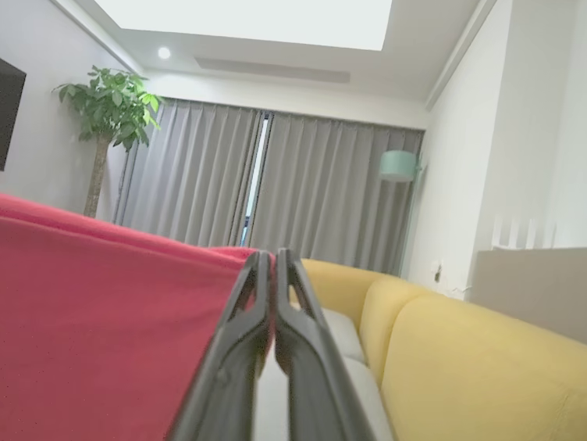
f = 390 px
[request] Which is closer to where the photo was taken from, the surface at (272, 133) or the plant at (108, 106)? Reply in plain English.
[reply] The plant at (108, 106) sits closer.
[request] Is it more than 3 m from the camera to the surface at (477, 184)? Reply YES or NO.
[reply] NO
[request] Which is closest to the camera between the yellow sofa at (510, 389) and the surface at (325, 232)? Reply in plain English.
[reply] The yellow sofa at (510, 389) is the nearer one.
